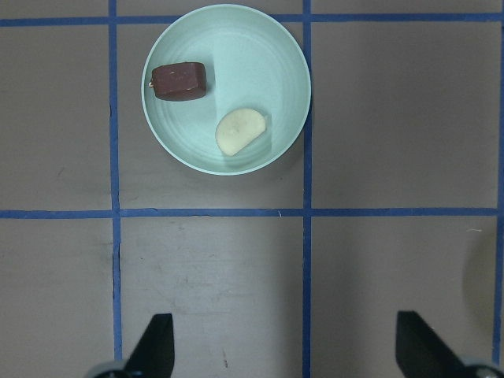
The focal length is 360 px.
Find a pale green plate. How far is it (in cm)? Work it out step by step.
Location: (260, 55)
Opposite edges: (141, 89), (310, 89)
Span in pixels = 310 - 141 = 169 px
True span ≈ 18.7 cm
Depth = focal length × true span / span in pixels = 360 × 18.7 / 169 = 39.8 cm
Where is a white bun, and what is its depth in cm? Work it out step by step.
Location: (240, 131)
Opposite edges: (218, 145), (258, 112)
Span in pixels = √((258 - 218)² + (145 - 112)²) = 52 px
True span ≈ 6.0 cm
Depth = focal length × true span / span in pixels = 360 × 6.0 / 52 = 41.5 cm
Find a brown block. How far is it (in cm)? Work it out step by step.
Location: (179, 81)
Opposite edges: (150, 81), (205, 81)
Span in pixels = 205 - 150 = 55 px
True span ≈ 5.8 cm
Depth = focal length × true span / span in pixels = 360 × 5.8 / 55 = 38.0 cm
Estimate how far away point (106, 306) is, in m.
0.437
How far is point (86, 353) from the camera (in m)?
0.440
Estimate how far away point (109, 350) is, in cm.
44.0
